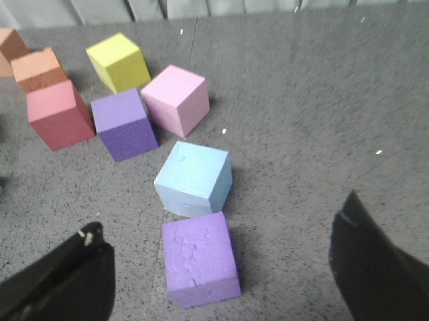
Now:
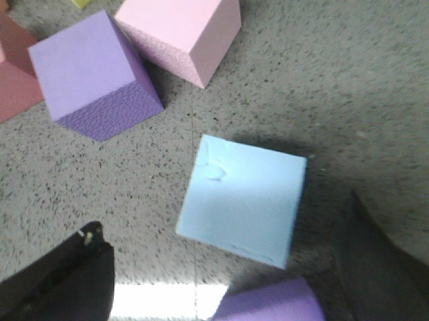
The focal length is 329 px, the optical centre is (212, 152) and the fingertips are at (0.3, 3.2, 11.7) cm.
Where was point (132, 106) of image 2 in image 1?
[140, 136]
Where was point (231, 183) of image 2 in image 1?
[187, 162]
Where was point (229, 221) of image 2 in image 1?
[184, 177]
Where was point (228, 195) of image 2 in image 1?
[185, 167]
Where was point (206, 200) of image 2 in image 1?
[173, 169]
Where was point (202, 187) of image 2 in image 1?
[172, 163]
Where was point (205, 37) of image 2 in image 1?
[187, 102]
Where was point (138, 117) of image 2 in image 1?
[142, 147]
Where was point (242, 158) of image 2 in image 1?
[196, 151]
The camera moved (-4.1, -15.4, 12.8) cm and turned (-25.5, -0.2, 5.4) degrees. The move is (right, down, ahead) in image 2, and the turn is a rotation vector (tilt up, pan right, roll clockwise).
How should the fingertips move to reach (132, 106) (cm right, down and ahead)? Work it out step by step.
Match in image 1: (140, 136)
Lens distortion: small
Corrected for the turn = (140, 136) rotated by (25.5, 0.2, -5.4) degrees = (123, -16)
Shift in y = -16 - 106 = -122 px
Pixels from centre = -16 - 152 = -168 px
Depth = (focal length * move down - pixels from centre * move ahead) / shift = (329 * (-15.4) - (-168) * 12.8) / (-122) = (-5066.6 - (-2150.4)) / (-122) = -2916.2 / (-122) = 23.9 cm
Right of the camera = (x - centre x) * depth / focal length = (132 - 212) * 23.9 / 329 = -5.8 cm
Down from the camera = (y - centre y) * depth / focal length = (106 - 152) * 23.9 / 329 = -3.3 cm
From the fingertips = (right, down, depth) - fingertips = (-5.8, -3.3, 23.9) - (0.3, 3.2, 11.7) = (-6.1, -6.5, 12.2) cm
Would the fingertips close on that exact spot? no
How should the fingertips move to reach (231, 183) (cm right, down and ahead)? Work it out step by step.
Match in image 1: (187, 162)
Lens distortion: small
Corrected for the turn = (187, 162) rotated by (25.5, 0.2, -5.4) degrees = (180, 10)
Shift in y = 10 - 183 = -173 px
Pixels from centre = 10 - 152 = -142 px
Depth = (focal length * move down - pixels from centre * move ahead) / shift = (329 * (-15.4) - (-142) * 12.8) / (-173) = (-5066.6 - (-1817.6)) / (-173) = -3249 / (-173) = 18.8 cm
Right of the camera = (x - centre x) * depth / focal length = (231 - 212) * 18.8 / 329 = 1.1 cm
Down from the camera = (y - centre y) * depth / focal length = (183 - 152) * 18.8 / 329 = 1.8 cm
From the fingertips = (right, down, depth) - fingertips = (1.1, 1.8, 18.8) - (0.3, 3.2, 11.7) = (0.8, -1.4, 7.1) cm
Would the fingertips close on that exact spot? no
